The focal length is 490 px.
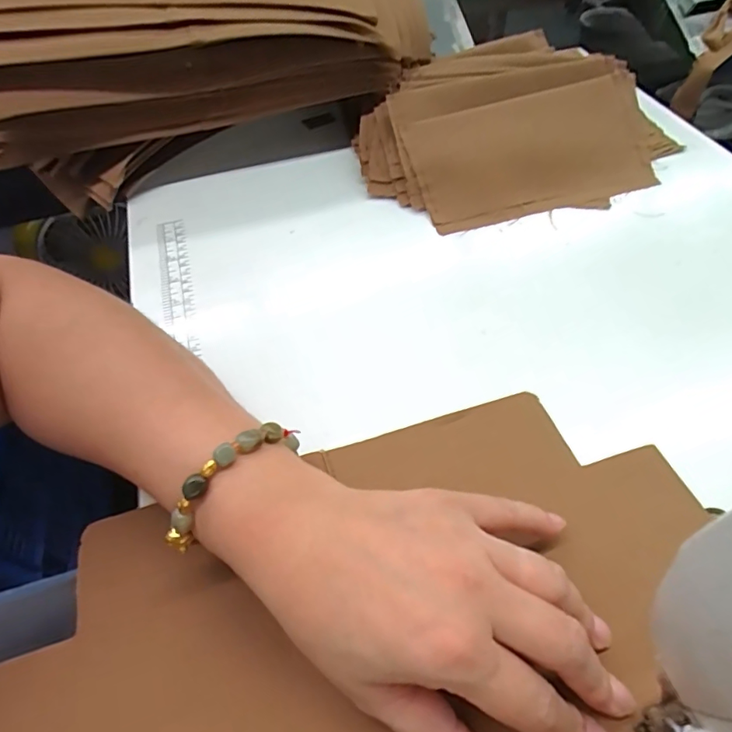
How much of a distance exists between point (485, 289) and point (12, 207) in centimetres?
52.5

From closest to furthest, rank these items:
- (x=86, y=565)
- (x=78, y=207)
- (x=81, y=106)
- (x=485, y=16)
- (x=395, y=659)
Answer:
(x=395, y=659) < (x=86, y=565) < (x=81, y=106) < (x=78, y=207) < (x=485, y=16)

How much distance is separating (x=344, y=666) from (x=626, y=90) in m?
0.50

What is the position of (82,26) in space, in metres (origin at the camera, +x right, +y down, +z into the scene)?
(-0.221, -0.265, 0.382)

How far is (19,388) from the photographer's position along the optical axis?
0.24 m

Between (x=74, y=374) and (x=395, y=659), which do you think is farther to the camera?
(x=74, y=374)

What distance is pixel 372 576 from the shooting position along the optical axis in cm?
18.8

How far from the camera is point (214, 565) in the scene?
0.808ft

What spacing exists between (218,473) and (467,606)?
0.379 ft

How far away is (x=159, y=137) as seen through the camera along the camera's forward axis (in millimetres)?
420

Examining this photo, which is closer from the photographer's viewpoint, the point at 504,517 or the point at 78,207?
the point at 504,517

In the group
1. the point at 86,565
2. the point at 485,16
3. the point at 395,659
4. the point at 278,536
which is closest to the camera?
the point at 395,659

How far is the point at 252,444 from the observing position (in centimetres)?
22.5

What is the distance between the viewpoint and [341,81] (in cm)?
43.2

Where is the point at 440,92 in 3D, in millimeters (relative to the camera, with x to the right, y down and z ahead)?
(65, -239, 426)

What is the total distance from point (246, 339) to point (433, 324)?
0.17 m

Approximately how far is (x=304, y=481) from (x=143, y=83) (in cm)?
35.8

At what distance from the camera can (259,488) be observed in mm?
212

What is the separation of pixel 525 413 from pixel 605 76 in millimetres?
333

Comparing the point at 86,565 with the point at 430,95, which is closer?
the point at 86,565

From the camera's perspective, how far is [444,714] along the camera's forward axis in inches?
7.58

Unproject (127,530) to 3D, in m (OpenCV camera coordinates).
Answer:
(-0.127, 0.088, 0.260)

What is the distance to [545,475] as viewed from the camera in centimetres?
27.7
